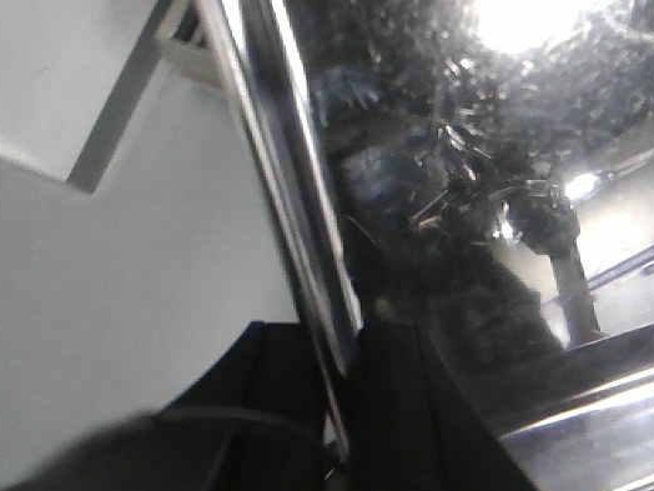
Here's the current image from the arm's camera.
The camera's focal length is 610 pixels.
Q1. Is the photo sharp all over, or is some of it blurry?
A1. Some of it is blurry, especially the parts near the bottom edge.

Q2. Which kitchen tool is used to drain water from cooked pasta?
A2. A colander

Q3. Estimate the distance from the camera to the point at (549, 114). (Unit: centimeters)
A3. 15.6 centimetres

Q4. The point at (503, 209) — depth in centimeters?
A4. 16.7 centimetres

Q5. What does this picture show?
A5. It is a close-up from a gripper camera, with dark gripper fingers at the bottom, a shiny reflective surface with a raised rim on the right, and a plain grey surface on the left.

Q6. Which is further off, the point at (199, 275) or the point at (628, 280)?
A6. The point at (199, 275)

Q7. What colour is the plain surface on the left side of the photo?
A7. The plain surface on the left is grey.

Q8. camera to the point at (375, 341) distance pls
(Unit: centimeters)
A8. 10.6 centimetres

